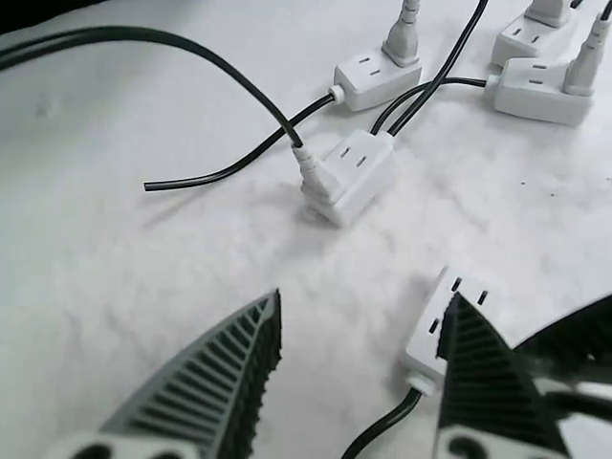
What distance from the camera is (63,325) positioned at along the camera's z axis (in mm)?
237

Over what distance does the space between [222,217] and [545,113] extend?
0.190 meters

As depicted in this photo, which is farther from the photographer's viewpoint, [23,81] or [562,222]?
[23,81]

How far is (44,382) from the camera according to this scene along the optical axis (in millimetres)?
222

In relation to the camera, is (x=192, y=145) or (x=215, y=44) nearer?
(x=192, y=145)

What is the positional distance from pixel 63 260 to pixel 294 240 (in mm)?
141

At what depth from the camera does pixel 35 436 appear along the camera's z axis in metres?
0.209

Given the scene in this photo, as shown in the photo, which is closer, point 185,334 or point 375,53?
point 185,334

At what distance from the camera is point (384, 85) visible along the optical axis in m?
0.255

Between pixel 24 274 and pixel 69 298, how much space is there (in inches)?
1.56

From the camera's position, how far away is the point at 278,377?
202 millimetres

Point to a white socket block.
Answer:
(437, 320)

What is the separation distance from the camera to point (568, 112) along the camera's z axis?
23.3 centimetres

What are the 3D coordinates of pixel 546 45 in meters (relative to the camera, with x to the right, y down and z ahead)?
(0.135, -0.105, 0.245)

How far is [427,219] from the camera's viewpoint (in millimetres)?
227

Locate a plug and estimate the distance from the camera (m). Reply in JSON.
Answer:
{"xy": [311, 171], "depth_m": 0.203}

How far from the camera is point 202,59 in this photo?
1.077 ft

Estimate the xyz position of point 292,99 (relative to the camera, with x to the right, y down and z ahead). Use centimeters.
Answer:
(-1.0, -8.7, 28.9)

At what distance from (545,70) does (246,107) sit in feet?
0.594
